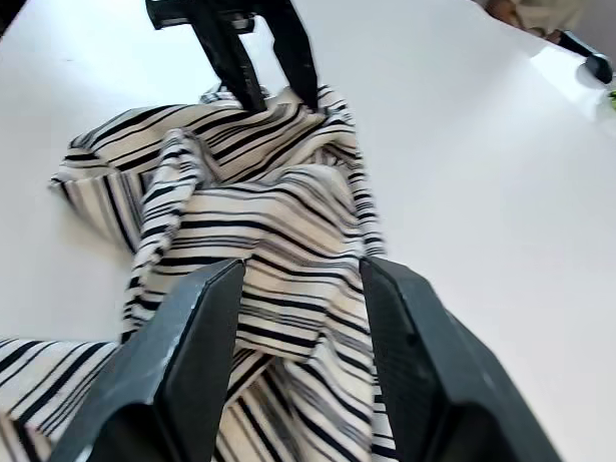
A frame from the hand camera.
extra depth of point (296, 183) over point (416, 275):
0.090 m
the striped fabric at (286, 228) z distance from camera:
0.161 m
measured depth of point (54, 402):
0.118 m
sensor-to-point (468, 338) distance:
0.060 m
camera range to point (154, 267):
0.141 m
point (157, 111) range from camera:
0.179 m
